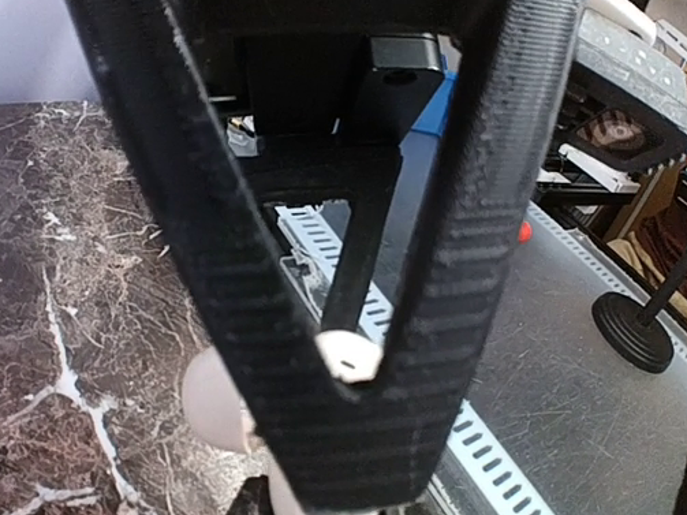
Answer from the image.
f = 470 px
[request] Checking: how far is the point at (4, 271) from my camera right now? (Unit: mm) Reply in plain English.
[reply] In camera coordinates, the point at (4, 271) has a depth of 263 millimetres.
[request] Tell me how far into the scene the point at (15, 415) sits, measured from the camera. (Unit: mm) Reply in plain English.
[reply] The point at (15, 415) appears at a camera distance of 194 millimetres.
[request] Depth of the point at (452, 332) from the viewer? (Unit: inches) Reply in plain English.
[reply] From the lens, the point at (452, 332) is about 1.9 inches away.
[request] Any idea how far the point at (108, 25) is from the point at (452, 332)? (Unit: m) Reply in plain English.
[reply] The distance from the point at (108, 25) to the point at (452, 332) is 0.046 metres.
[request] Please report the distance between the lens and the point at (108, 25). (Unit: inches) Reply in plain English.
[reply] The camera is separated from the point at (108, 25) by 1.4 inches.
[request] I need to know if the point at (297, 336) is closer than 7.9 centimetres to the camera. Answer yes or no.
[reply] Yes.
